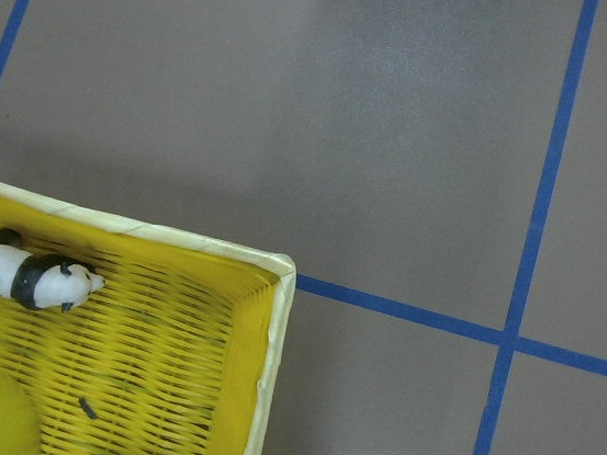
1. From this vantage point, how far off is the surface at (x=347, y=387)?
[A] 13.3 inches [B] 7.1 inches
A
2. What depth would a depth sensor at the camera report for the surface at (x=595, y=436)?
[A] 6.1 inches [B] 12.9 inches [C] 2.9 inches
B
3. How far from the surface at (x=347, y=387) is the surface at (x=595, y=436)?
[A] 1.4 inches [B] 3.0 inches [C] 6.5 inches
C
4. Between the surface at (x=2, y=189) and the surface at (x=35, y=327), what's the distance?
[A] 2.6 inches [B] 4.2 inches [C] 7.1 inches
B
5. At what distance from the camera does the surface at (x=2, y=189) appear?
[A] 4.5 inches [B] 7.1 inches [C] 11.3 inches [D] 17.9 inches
C
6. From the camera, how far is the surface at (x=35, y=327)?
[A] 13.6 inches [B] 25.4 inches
A
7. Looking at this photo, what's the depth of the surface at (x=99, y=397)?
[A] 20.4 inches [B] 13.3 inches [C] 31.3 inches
B
